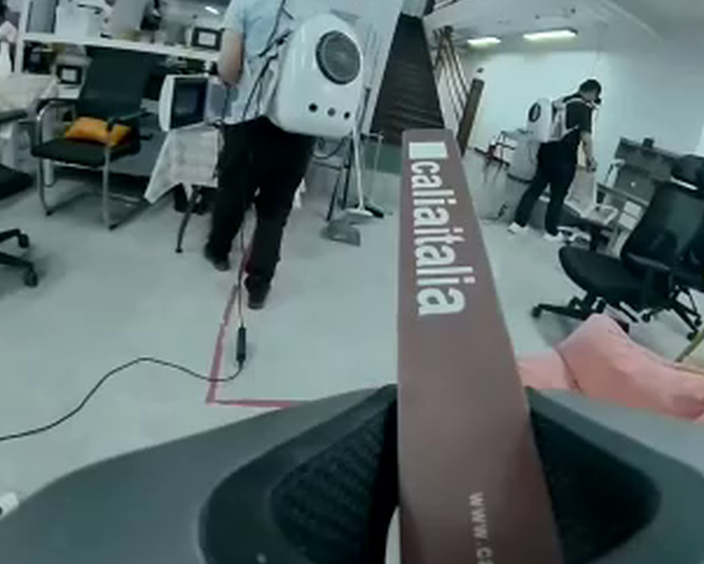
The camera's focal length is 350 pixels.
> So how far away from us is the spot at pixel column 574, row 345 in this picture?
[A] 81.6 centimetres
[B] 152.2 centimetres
[A] 81.6 centimetres
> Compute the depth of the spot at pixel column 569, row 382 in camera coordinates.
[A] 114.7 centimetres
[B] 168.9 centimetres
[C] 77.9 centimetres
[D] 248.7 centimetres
[C] 77.9 centimetres
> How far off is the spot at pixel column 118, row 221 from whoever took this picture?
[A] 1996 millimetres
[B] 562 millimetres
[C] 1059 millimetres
[A] 1996 millimetres
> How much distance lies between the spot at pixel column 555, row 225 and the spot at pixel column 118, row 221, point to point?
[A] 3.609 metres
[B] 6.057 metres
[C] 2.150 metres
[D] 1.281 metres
[A] 3.609 metres
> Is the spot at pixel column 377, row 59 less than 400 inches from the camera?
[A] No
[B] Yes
[B] Yes
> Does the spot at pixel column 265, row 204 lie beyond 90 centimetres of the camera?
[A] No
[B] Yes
[B] Yes
